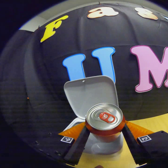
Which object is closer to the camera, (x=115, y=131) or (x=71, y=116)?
(x=115, y=131)

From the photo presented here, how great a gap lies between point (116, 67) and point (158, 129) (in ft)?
1.89

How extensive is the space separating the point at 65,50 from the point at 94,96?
41.2 centimetres

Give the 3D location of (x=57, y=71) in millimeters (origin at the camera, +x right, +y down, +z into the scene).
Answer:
(-200, -99, 531)

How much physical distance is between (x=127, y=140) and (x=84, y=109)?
0.782 feet

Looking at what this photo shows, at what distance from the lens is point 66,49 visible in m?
0.46

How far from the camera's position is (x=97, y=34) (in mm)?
361

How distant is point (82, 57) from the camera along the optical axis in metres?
0.42

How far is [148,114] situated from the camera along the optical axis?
14.14 inches

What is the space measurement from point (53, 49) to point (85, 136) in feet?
2.05

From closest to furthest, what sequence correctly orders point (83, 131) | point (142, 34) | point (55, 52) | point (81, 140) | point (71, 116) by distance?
point (81, 140) → point (83, 131) → point (142, 34) → point (55, 52) → point (71, 116)

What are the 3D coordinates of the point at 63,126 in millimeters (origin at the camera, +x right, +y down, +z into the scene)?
(-247, 474, 643)

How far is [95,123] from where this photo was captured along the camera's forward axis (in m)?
0.10

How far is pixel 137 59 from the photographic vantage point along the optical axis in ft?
0.97

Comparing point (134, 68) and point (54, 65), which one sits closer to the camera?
point (134, 68)

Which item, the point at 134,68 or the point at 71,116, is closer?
the point at 134,68

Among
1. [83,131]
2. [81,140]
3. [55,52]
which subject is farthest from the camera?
[55,52]

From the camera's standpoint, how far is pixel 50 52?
521 mm

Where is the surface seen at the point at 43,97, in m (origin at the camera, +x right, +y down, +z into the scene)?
(-0.382, 0.131, 0.607)

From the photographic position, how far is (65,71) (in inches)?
19.63

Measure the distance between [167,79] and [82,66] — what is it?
54.2 cm

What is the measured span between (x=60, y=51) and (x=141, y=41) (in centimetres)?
52.4

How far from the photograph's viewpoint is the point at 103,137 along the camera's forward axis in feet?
0.30
